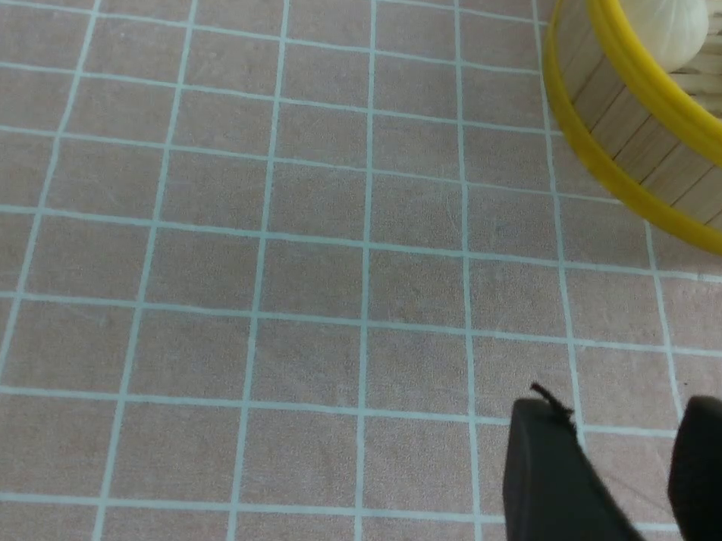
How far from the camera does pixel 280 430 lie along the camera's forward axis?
27.7 centimetres

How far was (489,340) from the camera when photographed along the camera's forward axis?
313 millimetres

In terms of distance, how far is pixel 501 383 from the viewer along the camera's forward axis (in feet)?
0.999

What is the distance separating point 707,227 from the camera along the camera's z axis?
34.2cm

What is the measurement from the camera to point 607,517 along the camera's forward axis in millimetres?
84

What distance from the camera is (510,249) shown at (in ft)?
1.106

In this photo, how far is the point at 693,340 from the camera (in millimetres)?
334

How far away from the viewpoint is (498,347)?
1.024 feet

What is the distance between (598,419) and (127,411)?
201 millimetres

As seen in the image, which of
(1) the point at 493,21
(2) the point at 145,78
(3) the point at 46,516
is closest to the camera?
(3) the point at 46,516

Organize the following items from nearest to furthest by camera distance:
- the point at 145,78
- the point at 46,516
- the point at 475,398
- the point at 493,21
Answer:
the point at 46,516 → the point at 475,398 → the point at 145,78 → the point at 493,21

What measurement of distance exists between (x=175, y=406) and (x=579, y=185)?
23.1 cm

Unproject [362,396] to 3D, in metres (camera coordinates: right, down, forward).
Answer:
(0.001, 0.054, 0.290)

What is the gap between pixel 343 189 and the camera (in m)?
0.335

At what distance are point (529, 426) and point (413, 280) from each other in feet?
0.711

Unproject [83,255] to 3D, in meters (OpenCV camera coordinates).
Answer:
(-0.120, -0.006, 0.295)

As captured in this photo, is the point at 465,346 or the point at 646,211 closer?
the point at 465,346

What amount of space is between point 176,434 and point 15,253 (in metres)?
0.105

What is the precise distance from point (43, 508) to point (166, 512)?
43mm

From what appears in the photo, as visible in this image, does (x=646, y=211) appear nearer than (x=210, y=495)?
No

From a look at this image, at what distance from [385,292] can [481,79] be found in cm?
14.8

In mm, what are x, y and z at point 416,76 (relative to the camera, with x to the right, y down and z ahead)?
(30, -106, 377)

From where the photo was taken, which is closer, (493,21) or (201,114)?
(201,114)
